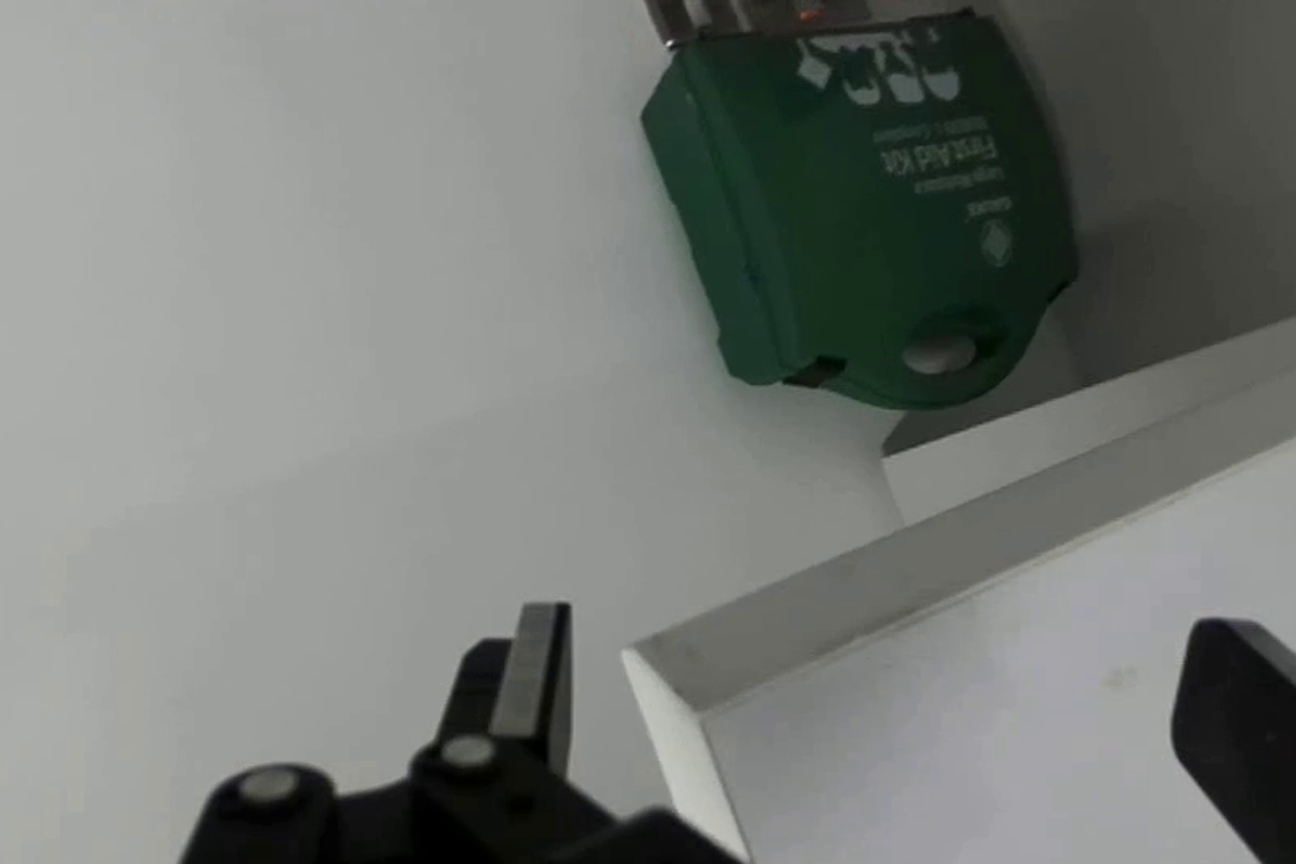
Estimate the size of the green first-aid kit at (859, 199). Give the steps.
Physical size ~ 30.1 cm
Endpoints: (844, 29), (879, 403)
Size in pixels = sqrt((879 - 844)**2 + (403 - 29)**2) = 376 px
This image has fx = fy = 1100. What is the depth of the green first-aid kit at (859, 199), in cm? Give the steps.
Distance from the camera = focal length * physical size / size in pixels = 1100 * 30.1 / 376 = 88.1 cm
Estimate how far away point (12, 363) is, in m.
0.671
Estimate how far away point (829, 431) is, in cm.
92.9
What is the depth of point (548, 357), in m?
0.825
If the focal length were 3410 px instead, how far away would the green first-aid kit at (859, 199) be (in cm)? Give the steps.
Distance from the camera = focal length * physical size / size in pixels = 3410 * 30.1 / 376 = 273.0 cm
